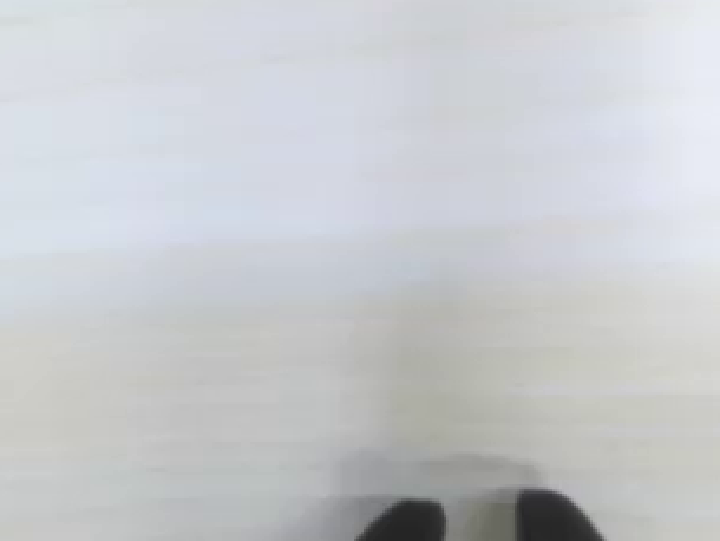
<question>What is the depth value of the spot at x=440, y=331?
A: 79 millimeters B: 126 millimeters</question>
<answer>B</answer>
<question>Find the depth of the spot at x=300, y=8.
A: 378 millimeters B: 220 millimeters C: 129 millimeters</question>
<answer>C</answer>
<question>Depth to the spot at x=237, y=416, please.
A: 130 millimeters B: 83 millimeters</question>
<answer>A</answer>
<question>Please determine how far apart the spot at x=714, y=513 and the spot at x=440, y=331 are.
A: 161 millimeters B: 72 millimeters C: 48 millimeters D: 107 millimeters</question>
<answer>C</answer>
<question>what depth is the spot at x=714, y=513 at
A: 447 millimeters B: 186 millimeters C: 120 millimeters D: 289 millimeters</question>
<answer>C</answer>
<question>the depth at the spot at x=352, y=393?
A: 127 millimeters B: 239 millimeters</question>
<answer>A</answer>
<question>From the camera, how far is the spot at x=482, y=187?
A: 32 millimeters B: 16 millimeters C: 63 millimeters D: 125 millimeters</question>
<answer>D</answer>
<question>Straight-line distance, the spot at x=300, y=8 to the spot at x=237, y=416?
A: 120 millimeters B: 36 millimeters C: 65 millimeters</question>
<answer>C</answer>
